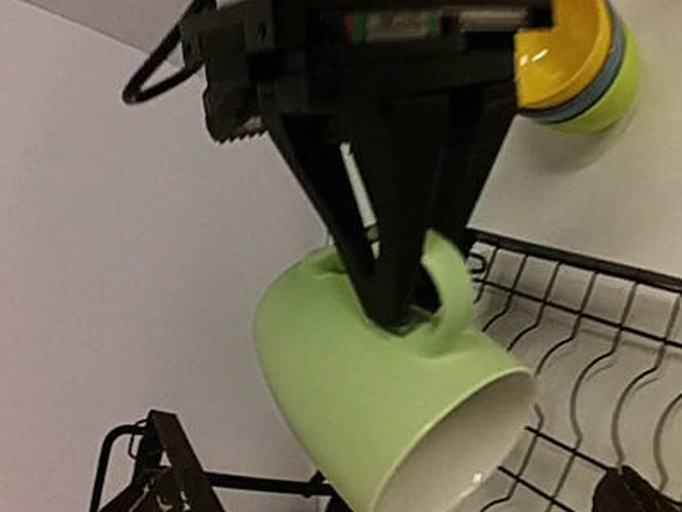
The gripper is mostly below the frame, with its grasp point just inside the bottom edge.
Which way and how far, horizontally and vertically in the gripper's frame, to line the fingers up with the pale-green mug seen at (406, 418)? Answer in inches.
right by 0.2 / down by 1.7
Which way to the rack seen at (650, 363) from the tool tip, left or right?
right
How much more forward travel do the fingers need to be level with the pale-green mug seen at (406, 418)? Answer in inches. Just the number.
2.5
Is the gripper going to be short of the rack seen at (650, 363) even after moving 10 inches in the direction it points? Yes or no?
no
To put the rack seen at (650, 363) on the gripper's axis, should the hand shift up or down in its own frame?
down
